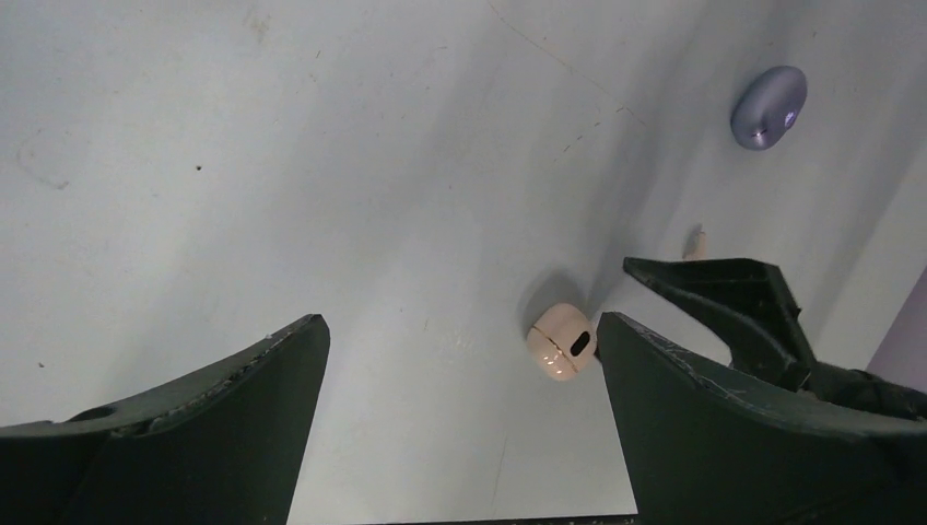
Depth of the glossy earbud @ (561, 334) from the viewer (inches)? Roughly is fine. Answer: Roughly 12 inches.
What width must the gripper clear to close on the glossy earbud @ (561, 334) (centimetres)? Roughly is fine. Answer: Roughly 4 centimetres.
